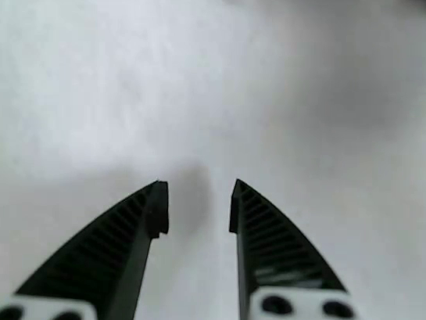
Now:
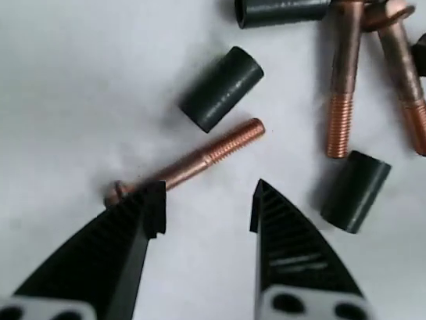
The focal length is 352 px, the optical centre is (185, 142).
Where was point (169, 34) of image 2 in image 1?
out of view
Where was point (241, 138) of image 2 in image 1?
out of view
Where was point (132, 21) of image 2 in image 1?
out of view
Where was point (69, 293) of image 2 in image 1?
on the gripper
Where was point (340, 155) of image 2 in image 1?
out of view
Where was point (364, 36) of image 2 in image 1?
out of view
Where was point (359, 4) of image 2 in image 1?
out of view
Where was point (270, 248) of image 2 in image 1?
on the gripper
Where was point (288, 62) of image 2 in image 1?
out of view
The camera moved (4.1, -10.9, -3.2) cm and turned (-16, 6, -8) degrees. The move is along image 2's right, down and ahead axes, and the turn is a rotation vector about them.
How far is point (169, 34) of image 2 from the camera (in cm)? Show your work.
In image 1: out of view, so can't triangulate
Estimated depth ~ 15.5 cm
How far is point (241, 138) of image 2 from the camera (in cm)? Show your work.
In image 1: out of view, so can't triangulate
Estimated depth ~ 15.7 cm
